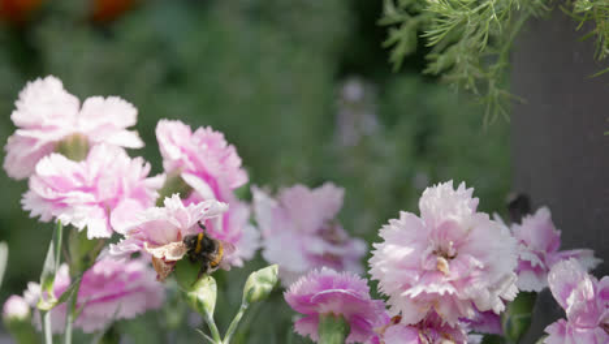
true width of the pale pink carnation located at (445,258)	1.7 inches.
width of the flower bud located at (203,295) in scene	0.4 inches.
